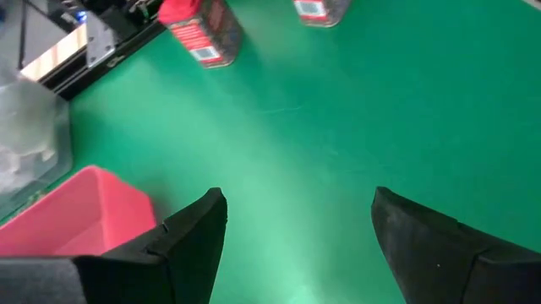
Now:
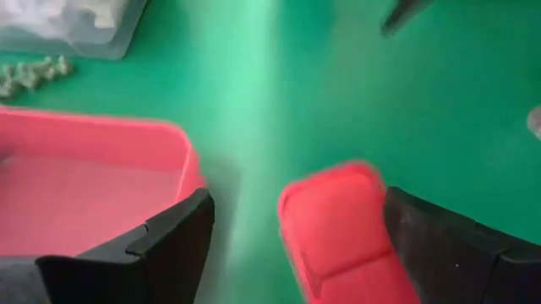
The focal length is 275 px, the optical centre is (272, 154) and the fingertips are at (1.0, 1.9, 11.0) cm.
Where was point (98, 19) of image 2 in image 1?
[43, 154]
